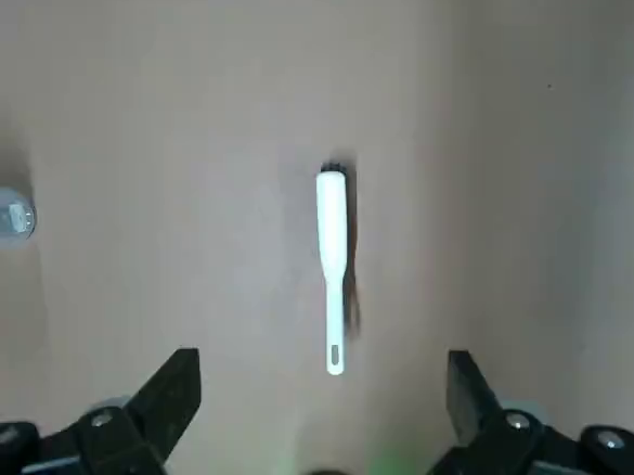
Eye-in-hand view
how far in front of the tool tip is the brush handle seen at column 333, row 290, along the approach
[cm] About 41.8 centimetres.
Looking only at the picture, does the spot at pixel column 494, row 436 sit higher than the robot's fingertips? No.
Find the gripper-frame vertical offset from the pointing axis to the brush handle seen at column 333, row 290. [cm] Down: 9.9 centimetres.
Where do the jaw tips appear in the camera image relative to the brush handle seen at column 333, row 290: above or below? Below.
